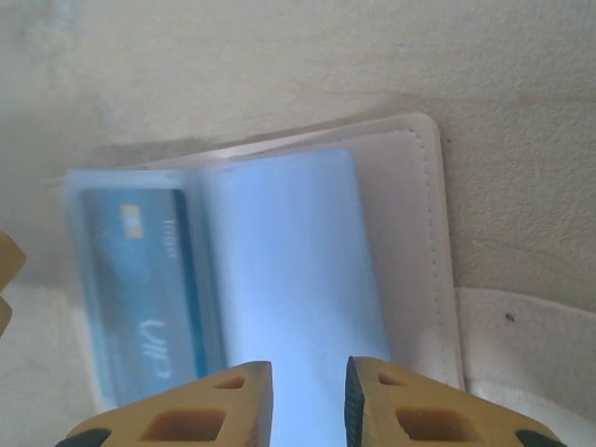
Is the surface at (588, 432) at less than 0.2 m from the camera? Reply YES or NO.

YES

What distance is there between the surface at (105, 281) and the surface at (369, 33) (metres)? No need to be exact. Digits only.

0.13

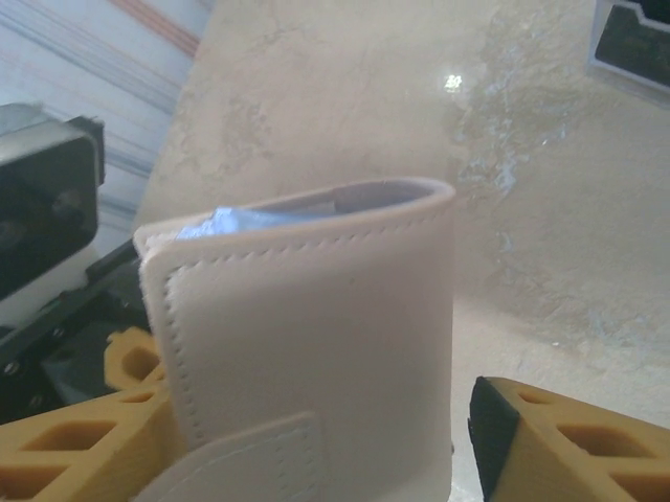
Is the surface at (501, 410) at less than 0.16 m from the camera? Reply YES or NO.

YES

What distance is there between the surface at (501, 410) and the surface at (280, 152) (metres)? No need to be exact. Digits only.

0.40

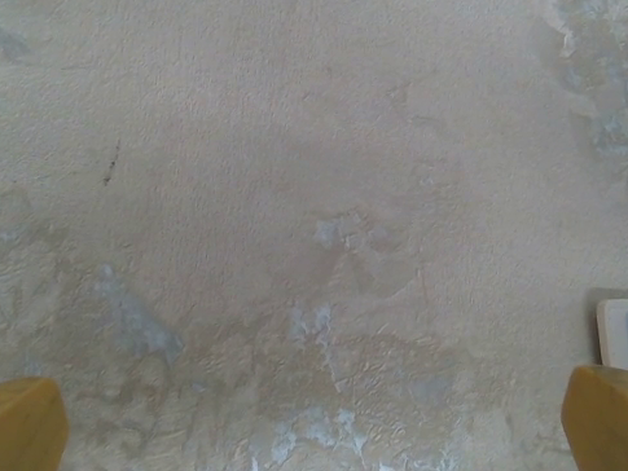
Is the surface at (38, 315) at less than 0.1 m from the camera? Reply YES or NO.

NO

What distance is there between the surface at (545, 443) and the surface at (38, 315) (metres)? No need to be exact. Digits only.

0.17

